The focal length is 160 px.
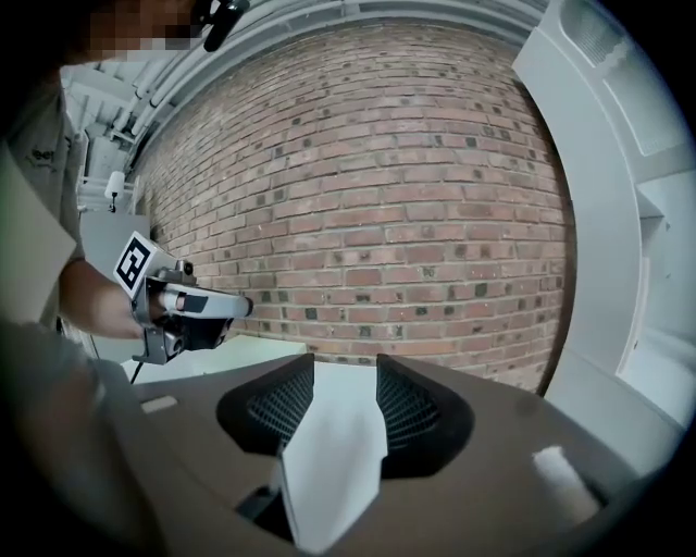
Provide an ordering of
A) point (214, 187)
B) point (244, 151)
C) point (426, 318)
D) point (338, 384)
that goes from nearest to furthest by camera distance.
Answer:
point (338, 384), point (426, 318), point (244, 151), point (214, 187)

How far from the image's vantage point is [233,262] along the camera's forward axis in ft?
1.894

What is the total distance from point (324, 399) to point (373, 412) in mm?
128

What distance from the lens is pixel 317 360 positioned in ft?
1.814

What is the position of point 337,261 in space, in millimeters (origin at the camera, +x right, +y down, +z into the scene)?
(-32, -47, 492)

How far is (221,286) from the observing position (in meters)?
0.610

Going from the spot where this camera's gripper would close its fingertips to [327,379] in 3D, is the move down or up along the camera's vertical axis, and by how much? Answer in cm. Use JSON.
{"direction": "down", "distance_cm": 25.3}

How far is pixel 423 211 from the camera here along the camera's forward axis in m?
0.424

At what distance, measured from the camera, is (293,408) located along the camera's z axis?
0.072 meters

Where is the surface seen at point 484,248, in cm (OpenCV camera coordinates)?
(40.1, -8.4, 39.9)

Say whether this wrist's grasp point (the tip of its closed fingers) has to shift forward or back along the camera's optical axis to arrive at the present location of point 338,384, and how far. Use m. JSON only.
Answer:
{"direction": "forward", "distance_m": 0.313}

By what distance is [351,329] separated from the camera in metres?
0.511

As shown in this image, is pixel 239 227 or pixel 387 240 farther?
pixel 239 227

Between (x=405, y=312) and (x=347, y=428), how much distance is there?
0.336 meters

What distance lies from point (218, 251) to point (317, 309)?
1.657 ft

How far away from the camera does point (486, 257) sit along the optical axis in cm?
40.1

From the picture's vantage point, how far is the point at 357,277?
0.487 metres

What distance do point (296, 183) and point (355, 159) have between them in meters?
0.204

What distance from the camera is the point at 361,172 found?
44.3 cm

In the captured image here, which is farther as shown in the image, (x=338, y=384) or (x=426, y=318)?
(x=426, y=318)

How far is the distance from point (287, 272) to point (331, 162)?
38.4 centimetres

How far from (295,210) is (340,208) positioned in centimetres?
15.2

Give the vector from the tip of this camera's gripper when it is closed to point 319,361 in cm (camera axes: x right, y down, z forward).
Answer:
(-9.7, 25.2, 44.3)

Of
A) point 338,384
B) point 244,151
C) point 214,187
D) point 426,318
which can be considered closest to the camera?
point 338,384

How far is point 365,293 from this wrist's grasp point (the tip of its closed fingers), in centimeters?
38.6

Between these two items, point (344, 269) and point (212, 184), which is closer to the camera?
point (344, 269)

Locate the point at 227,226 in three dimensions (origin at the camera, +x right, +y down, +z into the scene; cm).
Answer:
(-48.7, -20.4, 56.4)
